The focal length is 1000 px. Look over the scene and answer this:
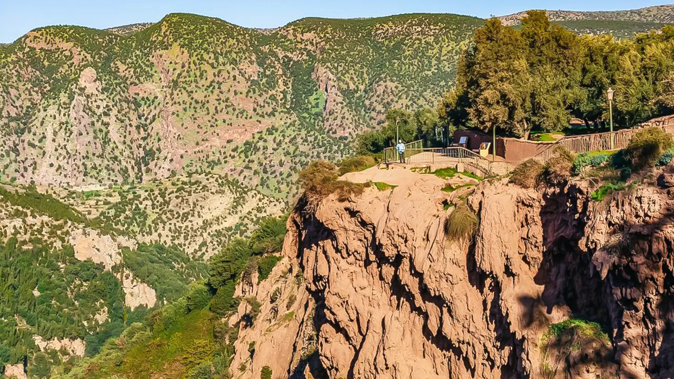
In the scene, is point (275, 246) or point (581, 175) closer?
point (581, 175)

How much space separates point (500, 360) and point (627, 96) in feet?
58.5

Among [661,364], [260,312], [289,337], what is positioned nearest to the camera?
[661,364]

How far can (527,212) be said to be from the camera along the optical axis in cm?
2391

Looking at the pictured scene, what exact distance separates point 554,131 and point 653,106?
5.53 meters

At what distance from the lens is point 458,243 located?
25859 mm

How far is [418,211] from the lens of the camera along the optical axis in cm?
2827

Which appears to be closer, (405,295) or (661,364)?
(661,364)

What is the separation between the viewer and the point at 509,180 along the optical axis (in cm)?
2509

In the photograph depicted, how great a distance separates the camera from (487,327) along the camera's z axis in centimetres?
2467

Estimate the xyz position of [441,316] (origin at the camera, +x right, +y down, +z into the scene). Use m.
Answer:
(2.74, 3.32, 26.25)

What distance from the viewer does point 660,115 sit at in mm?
35844

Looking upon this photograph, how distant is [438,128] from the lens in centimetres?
5891

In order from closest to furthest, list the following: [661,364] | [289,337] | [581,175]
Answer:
1. [661,364]
2. [581,175]
3. [289,337]

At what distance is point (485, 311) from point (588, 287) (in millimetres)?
3861

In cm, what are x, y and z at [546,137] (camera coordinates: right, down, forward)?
(842, -210, 4012)

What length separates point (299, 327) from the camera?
38625 millimetres

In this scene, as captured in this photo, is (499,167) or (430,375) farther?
(499,167)

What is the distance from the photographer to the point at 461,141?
44656 mm

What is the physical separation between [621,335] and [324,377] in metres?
15.0

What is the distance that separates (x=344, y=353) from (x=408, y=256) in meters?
4.80

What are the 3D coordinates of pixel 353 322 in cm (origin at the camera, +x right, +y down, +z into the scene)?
(51, 407, 3062)

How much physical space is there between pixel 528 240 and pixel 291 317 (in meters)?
18.7
